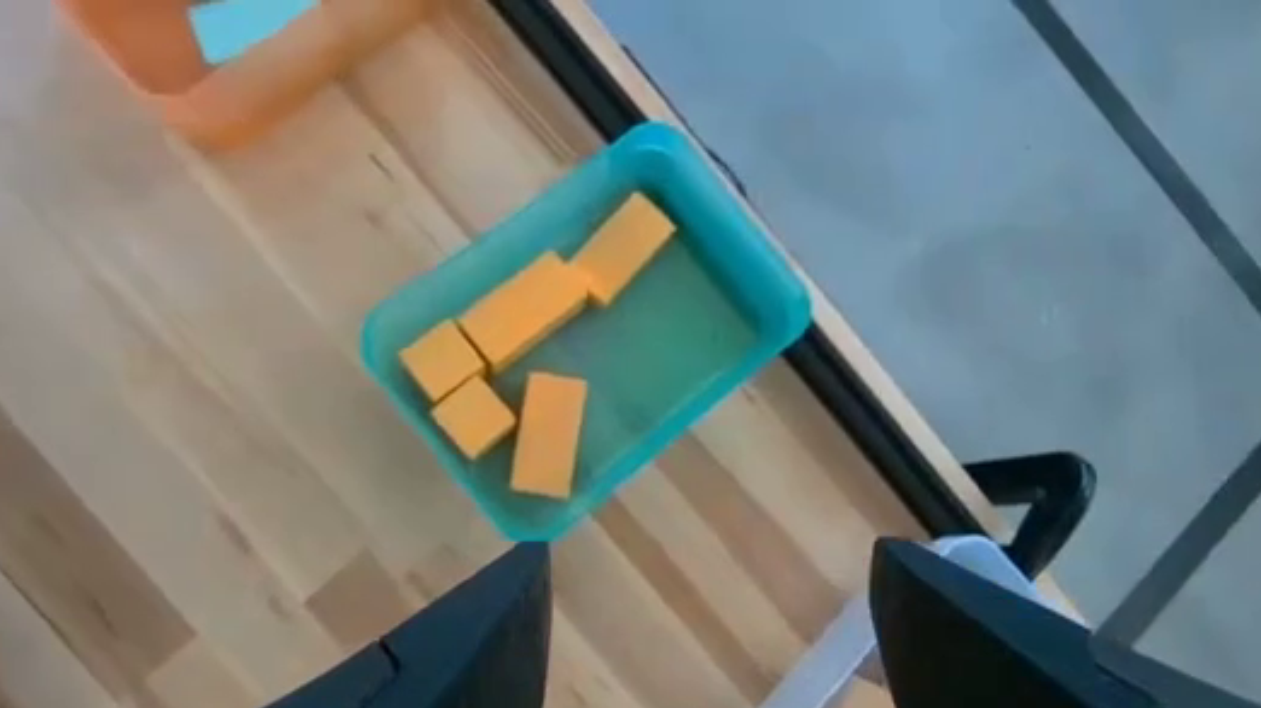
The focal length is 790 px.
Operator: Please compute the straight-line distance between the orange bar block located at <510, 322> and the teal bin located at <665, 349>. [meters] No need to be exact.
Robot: It's about 0.09 meters.
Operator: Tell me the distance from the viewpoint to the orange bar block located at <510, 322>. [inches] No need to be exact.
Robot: 15 inches.
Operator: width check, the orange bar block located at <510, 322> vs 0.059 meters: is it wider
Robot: no
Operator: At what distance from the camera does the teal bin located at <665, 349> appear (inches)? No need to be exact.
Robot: Roughly 17 inches from the viewpoint.
